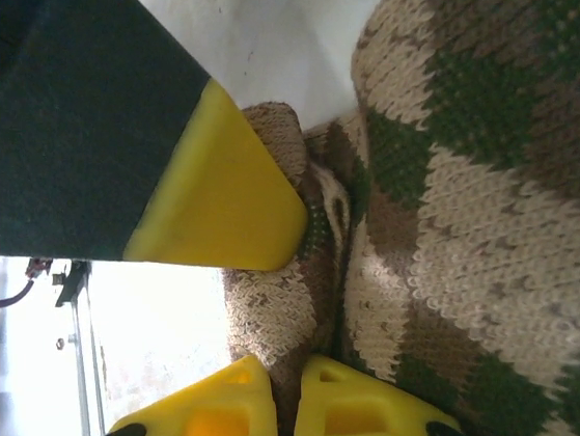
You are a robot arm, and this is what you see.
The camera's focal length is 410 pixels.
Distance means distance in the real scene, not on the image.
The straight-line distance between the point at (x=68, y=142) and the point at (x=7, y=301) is 373 millimeters.
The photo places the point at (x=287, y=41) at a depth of 127 millimeters.
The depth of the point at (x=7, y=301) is 348 millimeters.
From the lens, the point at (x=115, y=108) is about 60 millimeters away.
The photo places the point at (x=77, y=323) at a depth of 288 millimeters.
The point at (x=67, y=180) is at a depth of 60 millimeters.
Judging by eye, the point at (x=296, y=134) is 94 millimeters from the camera.
